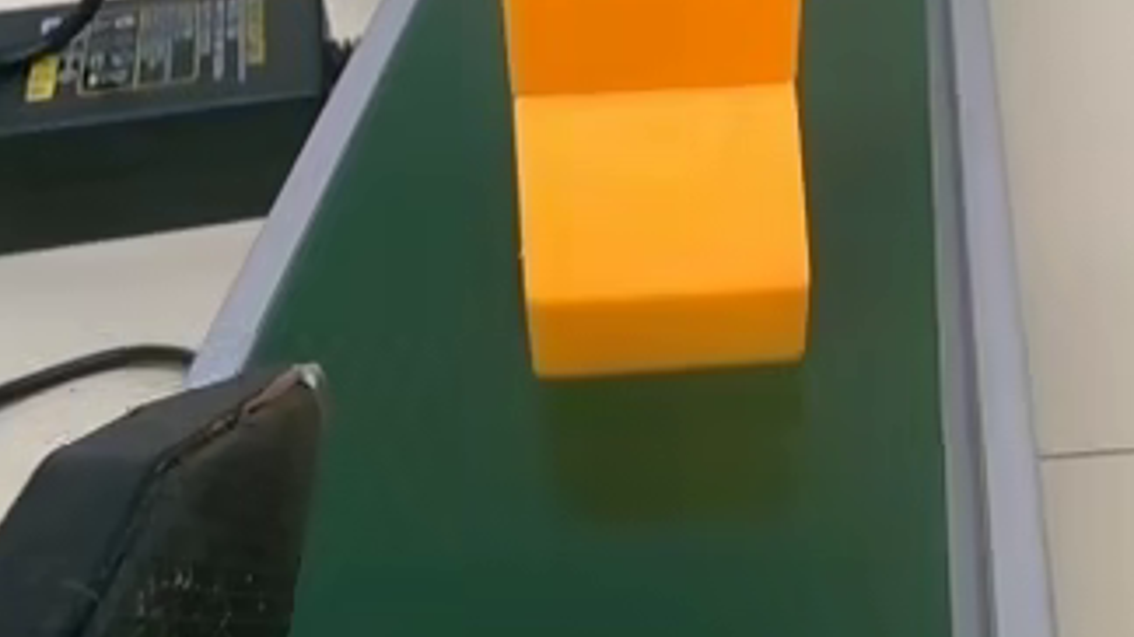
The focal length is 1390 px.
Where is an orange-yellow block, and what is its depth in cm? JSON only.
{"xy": [666, 232], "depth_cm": 15.2}
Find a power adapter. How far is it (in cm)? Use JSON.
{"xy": [169, 120], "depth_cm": 28.4}
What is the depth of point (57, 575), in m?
0.07
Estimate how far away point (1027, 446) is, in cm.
15.1
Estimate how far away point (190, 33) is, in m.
0.30
